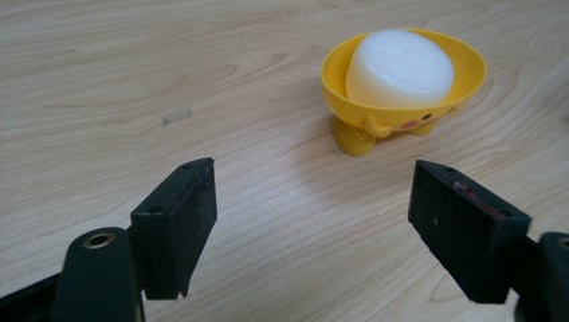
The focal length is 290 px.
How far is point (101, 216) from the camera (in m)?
0.169
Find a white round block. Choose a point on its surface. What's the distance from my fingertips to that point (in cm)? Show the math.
Where the fingertips would meet: pixel (309, 180), depth ≈ 11.4 cm
White round block: pixel (401, 66), depth ≈ 17.6 cm
Forward = object depth - fingertip depth = 17.6 - 11.4 = 6.2 cm
Right of the fingertips ≈ 6.1 cm
Down from the fingertips ≈ -6.5 cm
Distance = sqrt(forward^2 + right^2 + down^2) = sqrt(6.2^2 + 6.1^2 + (-6.5)^2) = 10.9 cm
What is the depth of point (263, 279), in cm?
16.2
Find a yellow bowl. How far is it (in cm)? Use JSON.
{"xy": [360, 109], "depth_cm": 16.9}
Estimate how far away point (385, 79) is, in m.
0.174
